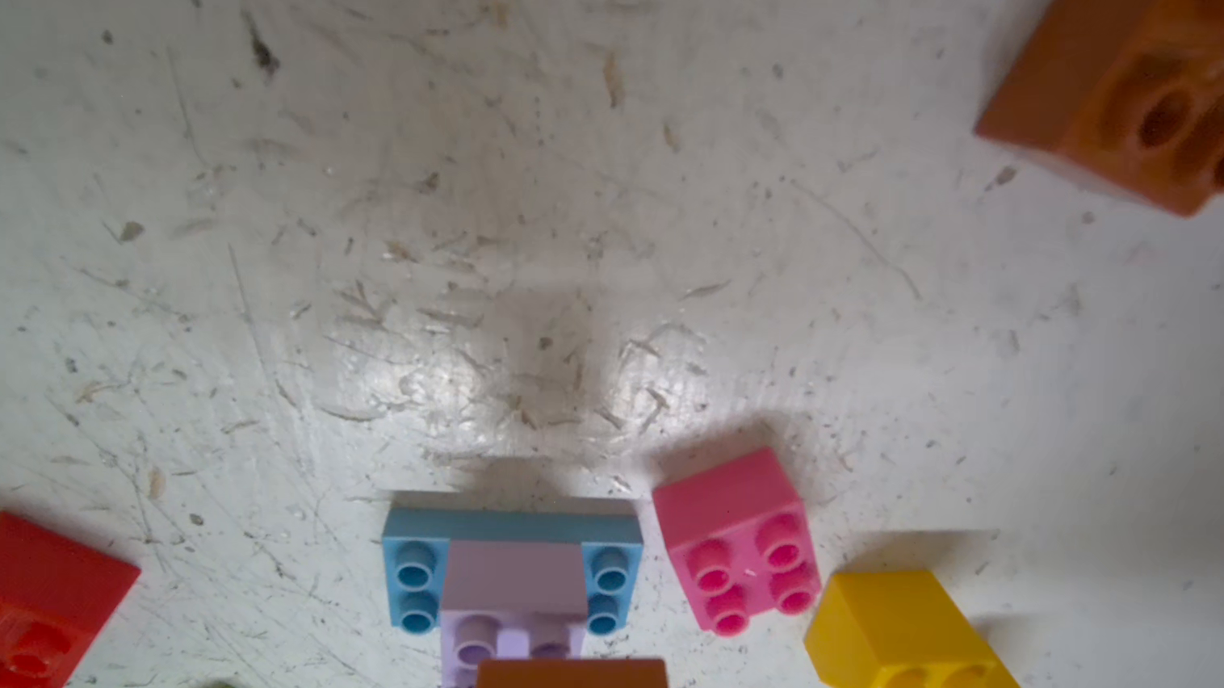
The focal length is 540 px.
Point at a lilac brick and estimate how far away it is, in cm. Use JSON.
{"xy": [512, 605], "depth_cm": 11.4}
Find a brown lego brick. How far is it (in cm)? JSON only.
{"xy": [1190, 29], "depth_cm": 7.4}
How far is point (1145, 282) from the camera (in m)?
0.11
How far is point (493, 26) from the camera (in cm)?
8.3
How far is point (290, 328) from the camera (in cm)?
10.6
